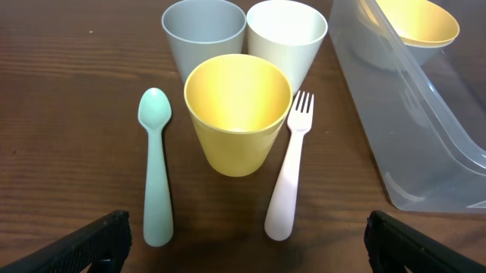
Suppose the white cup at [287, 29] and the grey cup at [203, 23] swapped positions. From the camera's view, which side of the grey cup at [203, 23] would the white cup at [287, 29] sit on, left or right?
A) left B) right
A) left
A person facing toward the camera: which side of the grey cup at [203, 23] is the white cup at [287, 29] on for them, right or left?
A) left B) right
A) left
